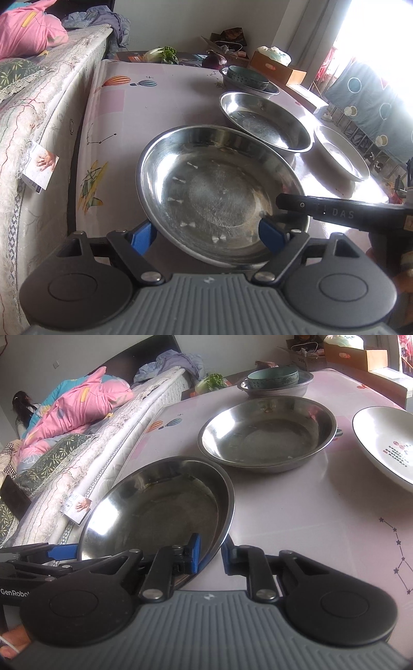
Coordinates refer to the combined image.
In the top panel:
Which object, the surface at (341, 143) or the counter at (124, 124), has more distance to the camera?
The surface at (341, 143) is further away.

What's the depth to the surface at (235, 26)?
Approximately 156.9 centimeters.

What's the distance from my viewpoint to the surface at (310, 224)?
The camera is 23.8 centimeters from the surface at (310, 224).

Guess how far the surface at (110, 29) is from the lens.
About 90.3 centimeters.

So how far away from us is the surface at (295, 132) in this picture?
That's 37.4 centimeters.

